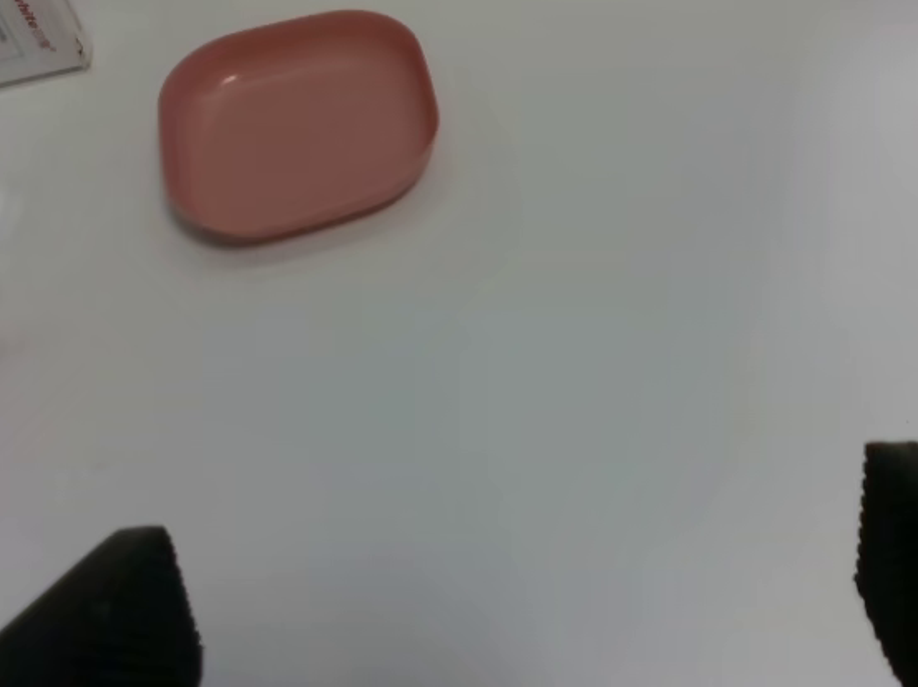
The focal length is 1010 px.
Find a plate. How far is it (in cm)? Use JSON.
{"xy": [297, 121], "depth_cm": 47.5}
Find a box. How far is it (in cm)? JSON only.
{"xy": [30, 9], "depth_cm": 47.8}
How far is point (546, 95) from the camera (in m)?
0.471
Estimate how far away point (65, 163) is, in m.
0.474
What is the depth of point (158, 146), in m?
0.476
